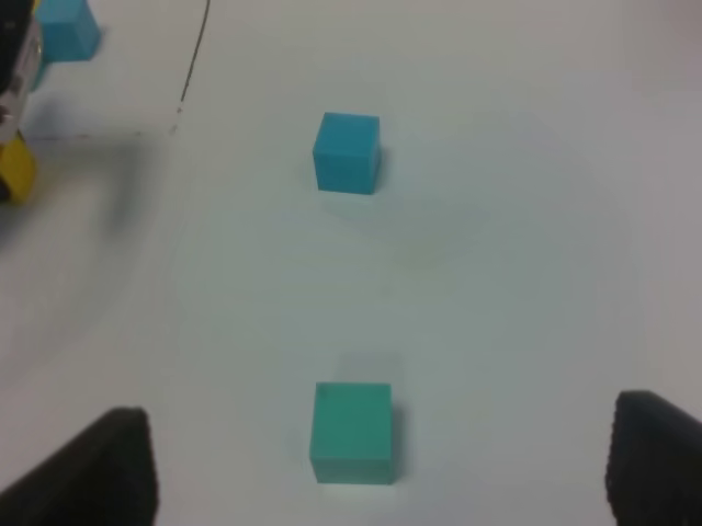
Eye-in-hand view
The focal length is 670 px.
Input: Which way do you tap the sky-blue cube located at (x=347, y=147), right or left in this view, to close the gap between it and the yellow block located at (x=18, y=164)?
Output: Left.
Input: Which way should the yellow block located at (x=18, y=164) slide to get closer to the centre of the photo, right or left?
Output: Right.
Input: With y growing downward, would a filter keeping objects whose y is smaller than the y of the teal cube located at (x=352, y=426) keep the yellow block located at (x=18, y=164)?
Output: Yes.
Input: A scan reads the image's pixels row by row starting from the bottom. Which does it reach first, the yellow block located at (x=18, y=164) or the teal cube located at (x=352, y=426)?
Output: The teal cube.
